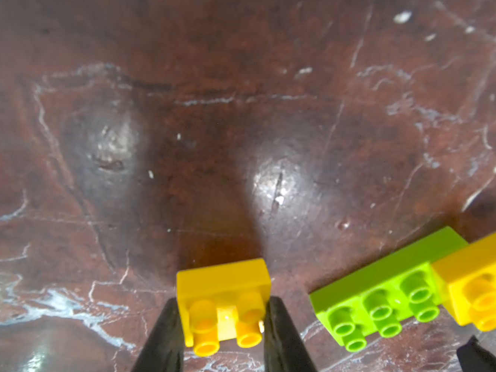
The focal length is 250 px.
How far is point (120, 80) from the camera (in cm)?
6.6
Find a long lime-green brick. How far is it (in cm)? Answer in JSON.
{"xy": [384, 274], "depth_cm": 10.1}
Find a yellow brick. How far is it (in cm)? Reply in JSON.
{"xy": [222, 293], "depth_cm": 8.3}
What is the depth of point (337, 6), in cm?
6.2
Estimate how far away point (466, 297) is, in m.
0.089
